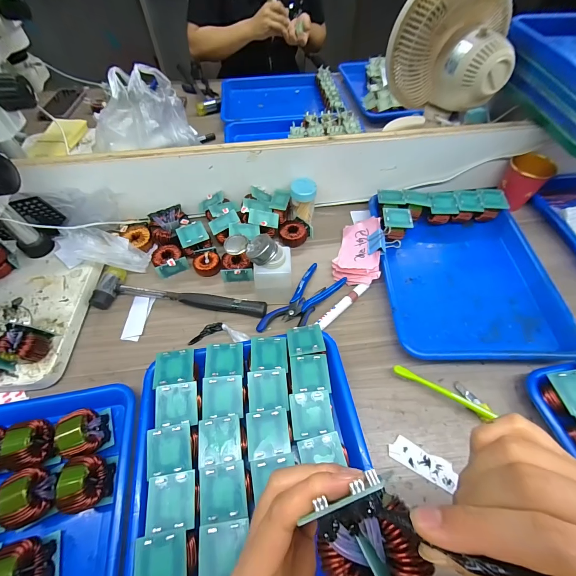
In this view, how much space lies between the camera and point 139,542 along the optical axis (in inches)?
10.29

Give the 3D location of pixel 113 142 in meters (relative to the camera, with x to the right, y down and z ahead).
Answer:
(-0.305, -0.254, 0.508)

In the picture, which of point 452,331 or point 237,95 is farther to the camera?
point 237,95

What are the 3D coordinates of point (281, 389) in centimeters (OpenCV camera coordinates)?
(-0.7, 11.7, 33.7)

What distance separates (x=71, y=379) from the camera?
0.398 meters

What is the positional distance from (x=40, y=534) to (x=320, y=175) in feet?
2.556

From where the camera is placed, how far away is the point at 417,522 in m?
0.113

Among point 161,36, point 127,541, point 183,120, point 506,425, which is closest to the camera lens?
point 506,425

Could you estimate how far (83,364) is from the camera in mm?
409

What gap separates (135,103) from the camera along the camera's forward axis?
20.64 inches

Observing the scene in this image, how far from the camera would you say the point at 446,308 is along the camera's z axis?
1.483ft

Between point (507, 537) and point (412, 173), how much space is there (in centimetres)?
74.9

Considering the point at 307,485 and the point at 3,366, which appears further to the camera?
the point at 3,366

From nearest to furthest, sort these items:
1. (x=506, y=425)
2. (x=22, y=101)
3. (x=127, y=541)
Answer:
(x=506, y=425) → (x=127, y=541) → (x=22, y=101)

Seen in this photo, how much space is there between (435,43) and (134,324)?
0.705 m

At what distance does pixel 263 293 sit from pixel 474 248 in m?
0.387

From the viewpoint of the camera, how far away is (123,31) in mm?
1485

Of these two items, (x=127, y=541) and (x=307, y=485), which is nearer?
(x=307, y=485)

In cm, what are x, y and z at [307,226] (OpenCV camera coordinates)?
(3.5, -10.9, 51.7)

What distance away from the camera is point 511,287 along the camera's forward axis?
1.535ft

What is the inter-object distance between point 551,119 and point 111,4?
1.920 m

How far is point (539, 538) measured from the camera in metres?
0.094

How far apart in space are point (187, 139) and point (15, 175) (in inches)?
12.56
